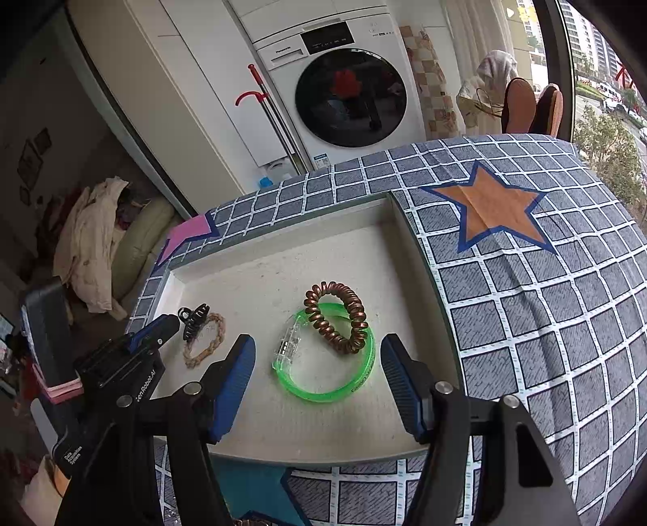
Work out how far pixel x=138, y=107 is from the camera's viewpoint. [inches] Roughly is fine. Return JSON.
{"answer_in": 23}

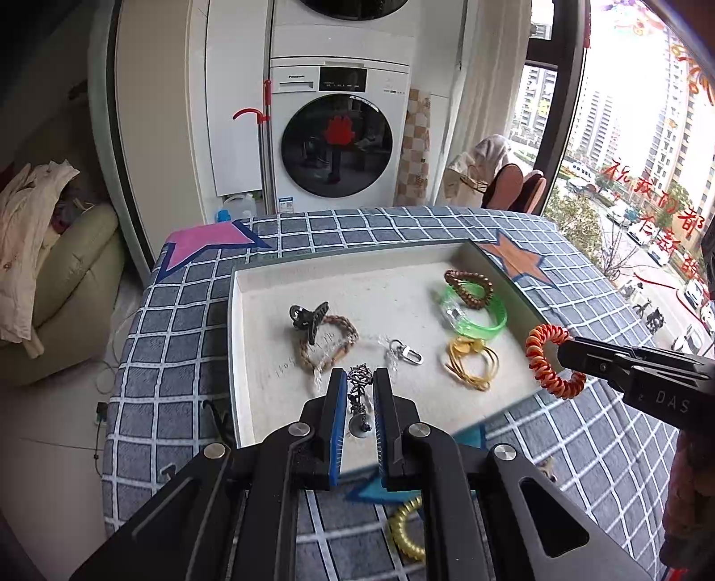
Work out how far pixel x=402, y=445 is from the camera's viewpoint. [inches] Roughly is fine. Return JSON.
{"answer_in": 3}

